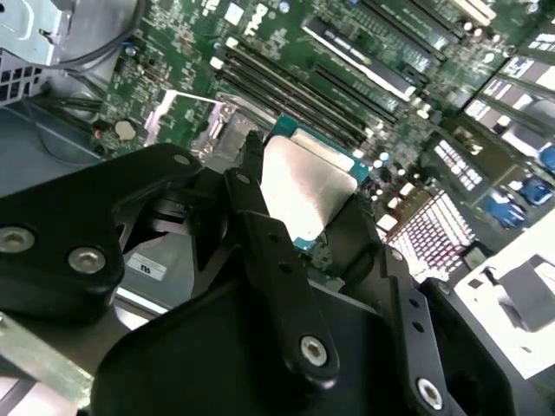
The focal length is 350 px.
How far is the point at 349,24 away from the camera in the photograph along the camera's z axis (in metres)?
0.282

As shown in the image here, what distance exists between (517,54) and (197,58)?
0.270m

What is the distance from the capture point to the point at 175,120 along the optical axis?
1.100 feet

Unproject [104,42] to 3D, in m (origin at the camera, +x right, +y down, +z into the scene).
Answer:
(-0.159, -0.152, 0.317)

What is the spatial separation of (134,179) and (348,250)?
0.279ft

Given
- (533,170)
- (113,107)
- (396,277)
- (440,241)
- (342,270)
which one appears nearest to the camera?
(396,277)

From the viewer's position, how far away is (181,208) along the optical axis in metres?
0.103

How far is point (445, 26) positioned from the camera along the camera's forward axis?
0.903ft

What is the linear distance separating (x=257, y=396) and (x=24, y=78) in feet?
1.213

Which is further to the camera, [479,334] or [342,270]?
[342,270]

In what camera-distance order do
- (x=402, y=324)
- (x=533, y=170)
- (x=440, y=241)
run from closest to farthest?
1. (x=402, y=324)
2. (x=533, y=170)
3. (x=440, y=241)

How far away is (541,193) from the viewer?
0.213 metres

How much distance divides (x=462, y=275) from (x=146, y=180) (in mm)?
211

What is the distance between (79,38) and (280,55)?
0.623 feet

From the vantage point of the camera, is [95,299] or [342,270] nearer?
[95,299]

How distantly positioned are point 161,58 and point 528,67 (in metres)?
0.317

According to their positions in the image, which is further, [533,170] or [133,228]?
[533,170]

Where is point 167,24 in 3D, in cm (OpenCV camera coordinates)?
(-9.3, -15.6, 29.3)

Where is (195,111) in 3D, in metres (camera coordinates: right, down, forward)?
(-0.077, -0.091, 0.329)

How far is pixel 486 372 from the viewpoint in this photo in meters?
0.084

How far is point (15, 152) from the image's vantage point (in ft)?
0.981

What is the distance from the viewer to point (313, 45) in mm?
292

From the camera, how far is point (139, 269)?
278mm
